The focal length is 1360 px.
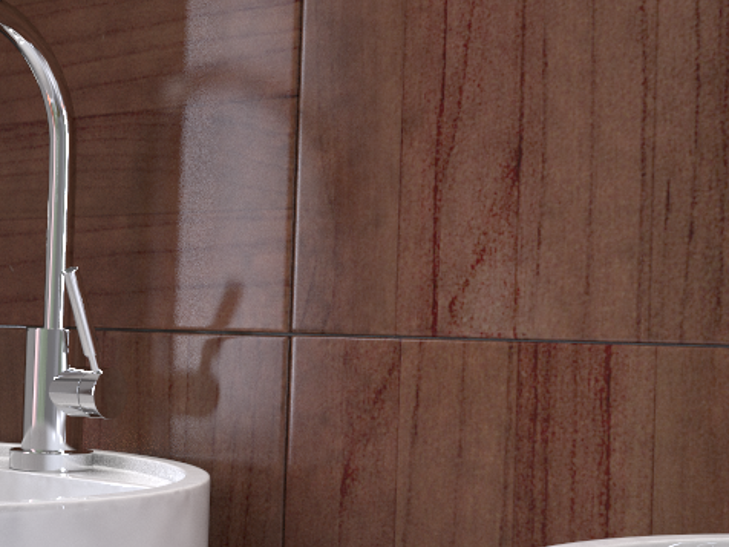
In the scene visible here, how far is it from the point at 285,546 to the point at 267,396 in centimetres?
10

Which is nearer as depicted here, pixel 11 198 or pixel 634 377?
pixel 634 377

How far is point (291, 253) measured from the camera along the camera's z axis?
874 mm

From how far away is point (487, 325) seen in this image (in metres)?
0.80

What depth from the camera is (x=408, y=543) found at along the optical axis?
81 centimetres

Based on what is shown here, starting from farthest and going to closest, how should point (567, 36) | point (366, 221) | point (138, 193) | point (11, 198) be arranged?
point (11, 198)
point (138, 193)
point (366, 221)
point (567, 36)

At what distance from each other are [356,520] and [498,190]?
0.72 feet

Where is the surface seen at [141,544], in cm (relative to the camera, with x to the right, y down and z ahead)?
(-11, 14, 68)

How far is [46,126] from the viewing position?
1.00m

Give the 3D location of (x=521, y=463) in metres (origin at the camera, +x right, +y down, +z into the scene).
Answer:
(0.09, 0.11, 0.78)

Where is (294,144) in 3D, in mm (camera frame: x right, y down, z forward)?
(-45, -83, 878)

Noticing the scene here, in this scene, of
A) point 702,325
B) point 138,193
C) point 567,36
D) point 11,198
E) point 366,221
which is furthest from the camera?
point 11,198

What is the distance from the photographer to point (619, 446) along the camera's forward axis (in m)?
0.75

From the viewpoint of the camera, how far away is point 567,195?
0.78m

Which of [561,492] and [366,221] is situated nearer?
[561,492]

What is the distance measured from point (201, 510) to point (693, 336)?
281 millimetres

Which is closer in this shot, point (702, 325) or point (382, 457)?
point (702, 325)

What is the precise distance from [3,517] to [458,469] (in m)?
0.29

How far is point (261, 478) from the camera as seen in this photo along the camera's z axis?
87 cm

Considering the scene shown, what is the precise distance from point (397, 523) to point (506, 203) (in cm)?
20

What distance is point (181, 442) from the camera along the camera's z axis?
2.98ft

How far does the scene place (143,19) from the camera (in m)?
0.95

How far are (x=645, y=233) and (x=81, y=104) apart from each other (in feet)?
1.42
